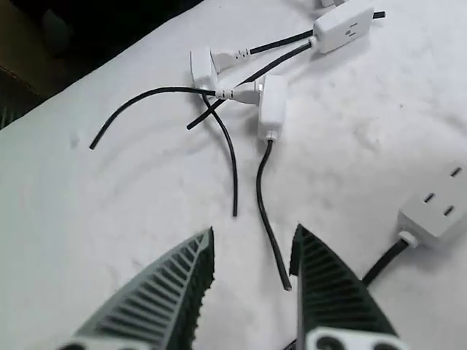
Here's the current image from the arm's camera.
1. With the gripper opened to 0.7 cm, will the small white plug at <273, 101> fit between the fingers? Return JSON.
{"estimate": false}
